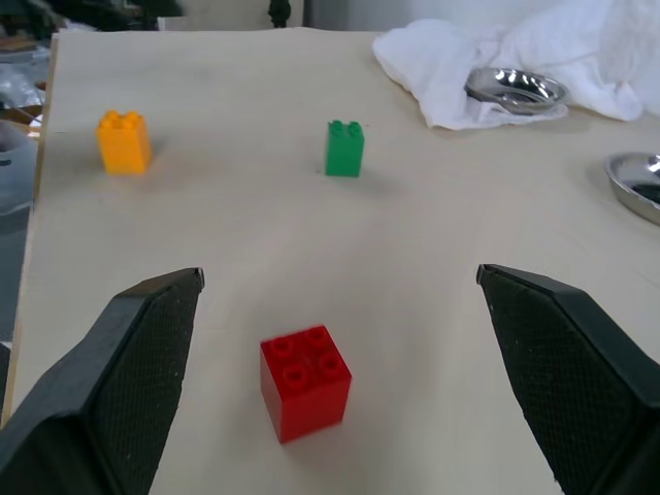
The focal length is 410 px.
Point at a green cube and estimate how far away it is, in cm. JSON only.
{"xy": [344, 146], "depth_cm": 35.2}
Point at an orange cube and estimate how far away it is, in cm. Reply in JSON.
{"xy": [122, 134], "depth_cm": 32.0}
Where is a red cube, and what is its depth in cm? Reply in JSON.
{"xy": [305, 375], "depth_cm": 16.3}
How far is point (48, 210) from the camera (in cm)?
29.3
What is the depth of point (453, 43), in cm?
56.7
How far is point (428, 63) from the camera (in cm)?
53.5
